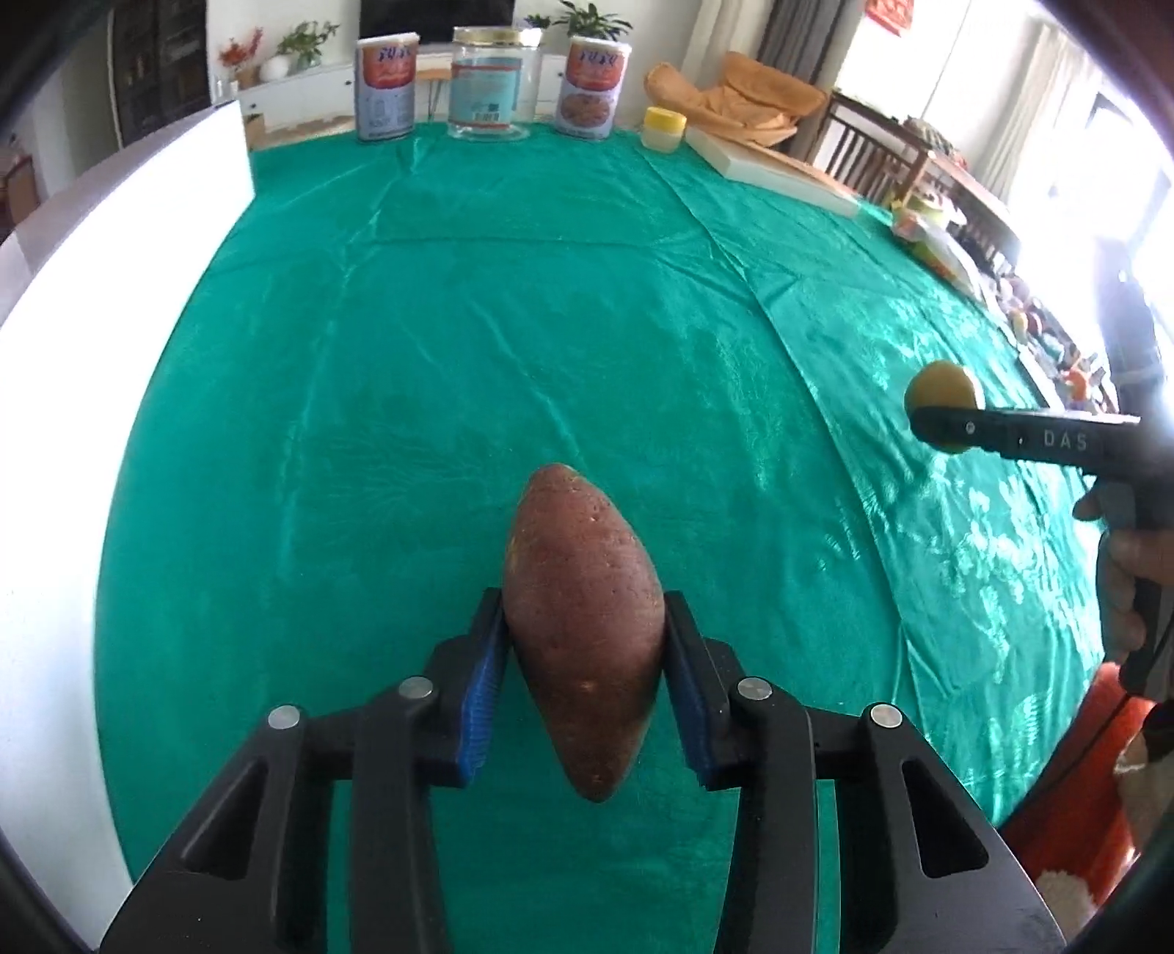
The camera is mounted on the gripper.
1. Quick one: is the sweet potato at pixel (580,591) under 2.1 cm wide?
No.
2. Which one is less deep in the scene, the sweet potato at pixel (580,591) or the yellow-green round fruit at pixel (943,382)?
sweet potato
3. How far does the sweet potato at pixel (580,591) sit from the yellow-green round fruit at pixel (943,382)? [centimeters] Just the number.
22.1
